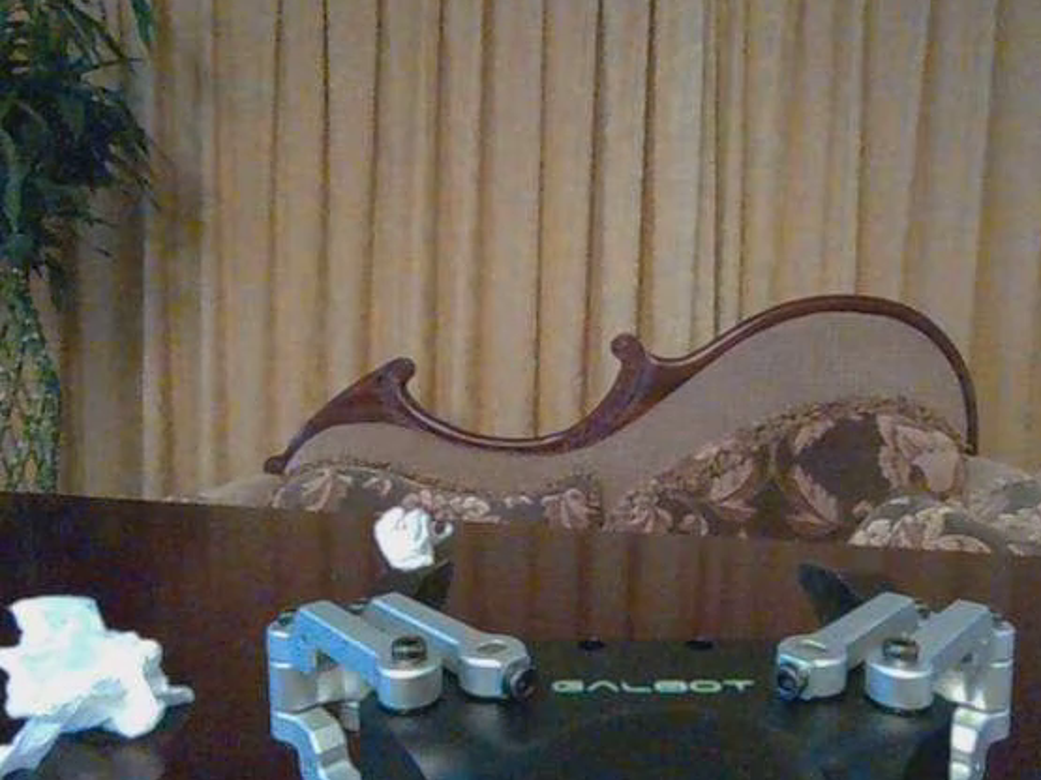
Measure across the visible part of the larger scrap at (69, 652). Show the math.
Physical size ≈ 5.3 cm
Opposite edges: (51, 597), (94, 727)
Size in pixels = √((94 − 51)² + (727 − 597)²) = 137 px
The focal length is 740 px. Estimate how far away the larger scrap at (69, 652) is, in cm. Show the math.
Distance = focal length × physical size / size in pixels = 740 × 5.3 / 137 = 28.6 cm
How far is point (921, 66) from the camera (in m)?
2.142
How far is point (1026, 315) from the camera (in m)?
2.162
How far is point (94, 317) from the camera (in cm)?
245.3
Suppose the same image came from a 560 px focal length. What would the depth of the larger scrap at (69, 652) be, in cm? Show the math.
Distance = focal length × physical size / size in pixels = 560 × 5.3 / 137 = 21.7 cm
